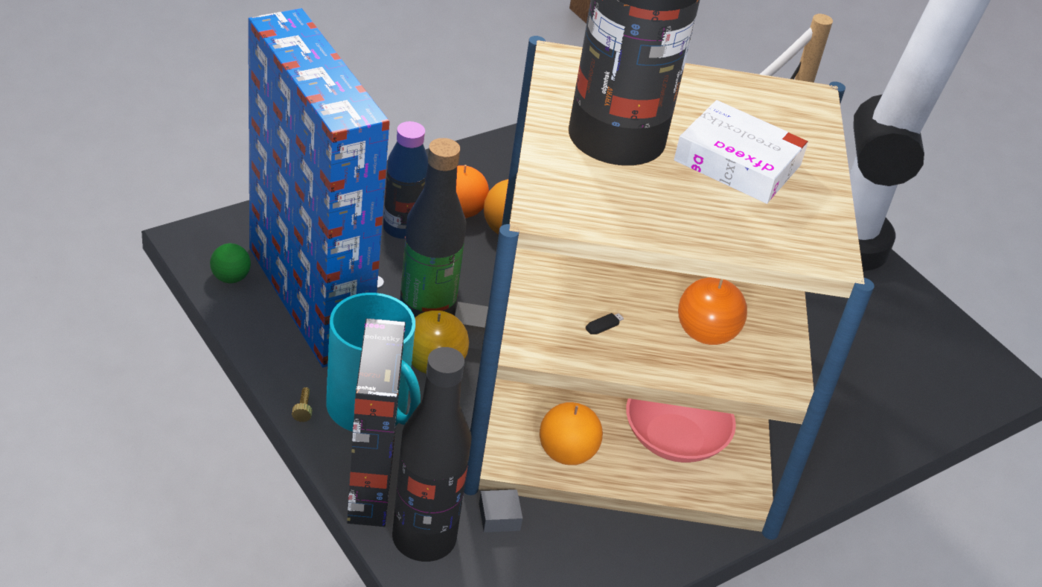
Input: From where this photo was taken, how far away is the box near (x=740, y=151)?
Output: It's 1.24 m away.
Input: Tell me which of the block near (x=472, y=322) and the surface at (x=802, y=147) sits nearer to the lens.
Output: The surface at (x=802, y=147) is closest.
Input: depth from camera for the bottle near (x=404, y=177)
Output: The bottle near (x=404, y=177) sits about 1.58 m away.
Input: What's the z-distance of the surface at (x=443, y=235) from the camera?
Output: Maybe 1.43 m.
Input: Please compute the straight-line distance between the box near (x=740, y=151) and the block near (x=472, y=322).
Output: approx 0.39 m
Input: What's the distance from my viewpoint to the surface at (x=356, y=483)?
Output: 1.30 m or so.
